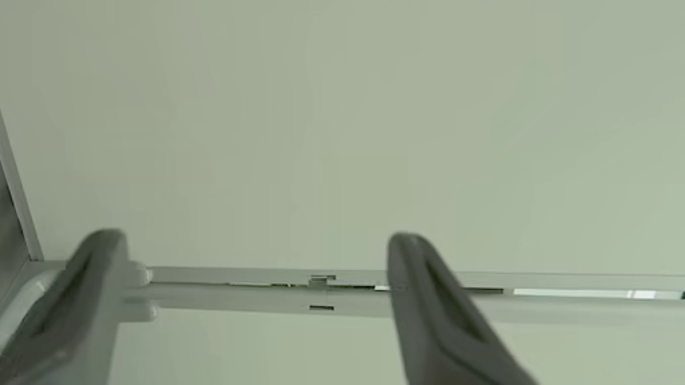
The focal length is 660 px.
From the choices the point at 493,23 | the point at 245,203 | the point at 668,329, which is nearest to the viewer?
the point at 493,23

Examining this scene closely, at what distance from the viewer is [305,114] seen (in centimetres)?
77.9

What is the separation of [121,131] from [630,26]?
22.72 inches

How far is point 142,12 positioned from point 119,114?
132 mm

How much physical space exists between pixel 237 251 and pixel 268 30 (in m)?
0.313

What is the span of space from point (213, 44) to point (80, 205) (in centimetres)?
29.6

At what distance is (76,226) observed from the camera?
85.4 cm

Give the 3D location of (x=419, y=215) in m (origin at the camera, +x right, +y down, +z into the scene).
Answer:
(0.095, 0.030, 0.857)

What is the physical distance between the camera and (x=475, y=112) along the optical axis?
78.2 centimetres

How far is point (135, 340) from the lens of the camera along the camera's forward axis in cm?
96.7

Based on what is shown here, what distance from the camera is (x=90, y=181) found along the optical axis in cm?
82.1

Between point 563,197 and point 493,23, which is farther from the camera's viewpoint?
point 563,197

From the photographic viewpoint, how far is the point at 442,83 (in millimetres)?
763

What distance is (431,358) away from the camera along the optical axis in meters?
0.087

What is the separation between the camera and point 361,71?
2.466 ft

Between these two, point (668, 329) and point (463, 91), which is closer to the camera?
point (463, 91)

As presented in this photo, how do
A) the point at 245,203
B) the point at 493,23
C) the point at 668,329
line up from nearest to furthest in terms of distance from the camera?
the point at 493,23 < the point at 245,203 < the point at 668,329

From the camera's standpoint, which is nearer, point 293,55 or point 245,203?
point 293,55

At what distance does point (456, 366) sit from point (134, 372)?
1.022 metres

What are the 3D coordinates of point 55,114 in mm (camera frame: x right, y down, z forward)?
(-353, -99, 769)

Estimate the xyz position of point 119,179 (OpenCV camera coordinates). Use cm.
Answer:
(-28.8, -1.8, 82.0)

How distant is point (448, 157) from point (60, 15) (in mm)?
480

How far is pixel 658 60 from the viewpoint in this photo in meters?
0.752
